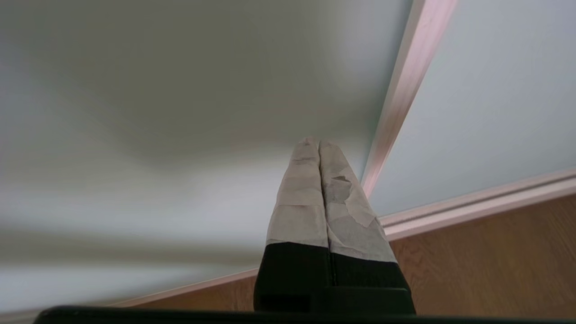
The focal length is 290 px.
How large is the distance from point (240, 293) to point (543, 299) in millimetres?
719

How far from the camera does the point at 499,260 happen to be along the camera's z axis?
70.1 cm

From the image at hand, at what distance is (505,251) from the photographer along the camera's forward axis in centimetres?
70.8

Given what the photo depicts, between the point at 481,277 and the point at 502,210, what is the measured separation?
172 mm

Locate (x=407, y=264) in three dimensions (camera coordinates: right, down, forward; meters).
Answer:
(0.294, 0.252, 0.721)

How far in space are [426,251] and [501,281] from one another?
6.95 inches

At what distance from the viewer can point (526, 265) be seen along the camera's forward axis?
691 millimetres

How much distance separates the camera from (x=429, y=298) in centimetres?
68.7

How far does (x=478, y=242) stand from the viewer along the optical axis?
2.368 ft

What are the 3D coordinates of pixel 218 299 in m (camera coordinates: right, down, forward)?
(-0.183, 0.353, 0.750)

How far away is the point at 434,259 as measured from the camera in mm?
719

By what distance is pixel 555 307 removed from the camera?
25.78 inches

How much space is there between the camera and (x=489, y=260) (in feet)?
2.306

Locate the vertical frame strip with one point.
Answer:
(405, 85)
